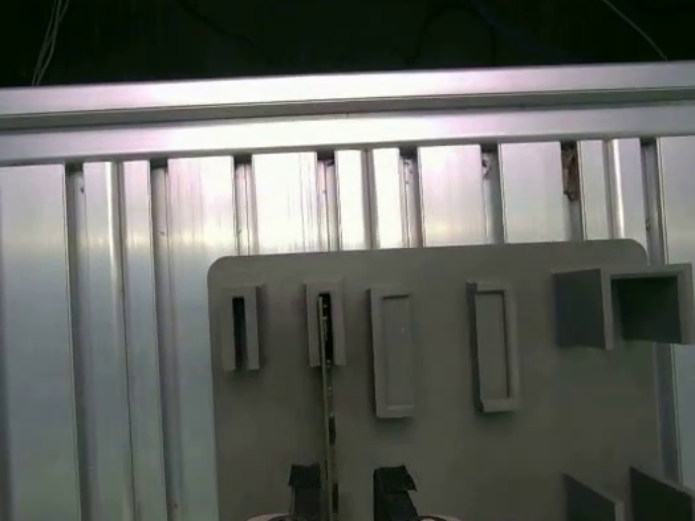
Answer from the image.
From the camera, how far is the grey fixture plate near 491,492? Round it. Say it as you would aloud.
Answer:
twenty-four centimetres
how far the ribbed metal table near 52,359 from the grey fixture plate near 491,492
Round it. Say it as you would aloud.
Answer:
twenty-one centimetres
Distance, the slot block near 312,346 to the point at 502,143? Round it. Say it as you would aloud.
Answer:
fourteen centimetres
